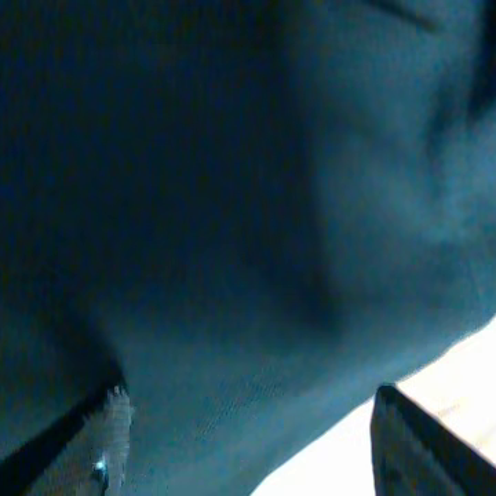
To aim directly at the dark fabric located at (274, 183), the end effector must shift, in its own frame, up.
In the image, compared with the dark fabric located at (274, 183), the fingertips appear lower.
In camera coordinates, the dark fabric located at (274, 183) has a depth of 147 mm.
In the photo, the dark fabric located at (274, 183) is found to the right of the gripper.
